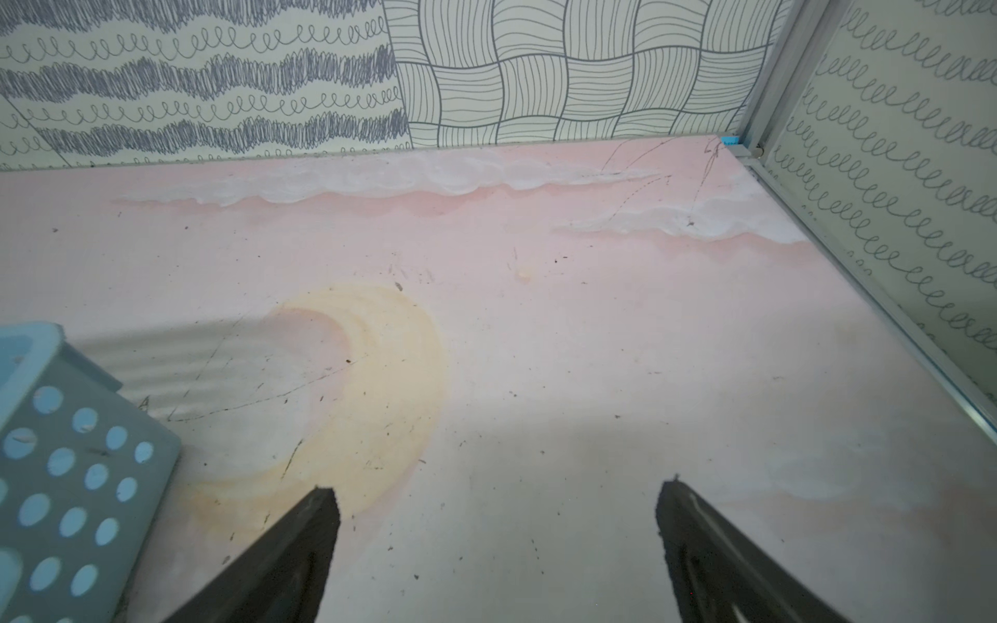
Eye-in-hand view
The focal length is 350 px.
fingers to the blue basket at pixel (88, 457) how far
(Unit: cm) Return JSON.
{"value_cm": 15.9}

